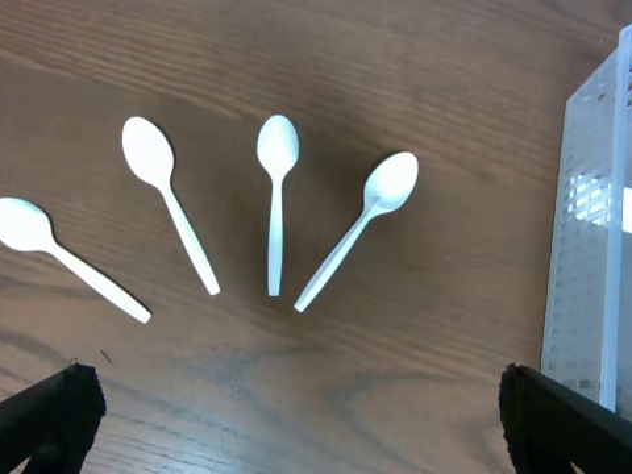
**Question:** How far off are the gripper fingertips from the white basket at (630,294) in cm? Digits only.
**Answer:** 40.2

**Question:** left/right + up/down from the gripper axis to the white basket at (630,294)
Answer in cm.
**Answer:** 29.2 to the right and 13.5 down

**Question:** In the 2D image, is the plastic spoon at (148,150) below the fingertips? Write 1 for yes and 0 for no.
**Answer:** 0

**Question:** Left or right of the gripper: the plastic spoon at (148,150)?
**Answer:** left

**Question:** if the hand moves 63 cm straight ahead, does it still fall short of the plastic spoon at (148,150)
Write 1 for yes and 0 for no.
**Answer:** 0

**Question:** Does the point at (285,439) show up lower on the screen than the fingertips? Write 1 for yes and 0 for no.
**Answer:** 1

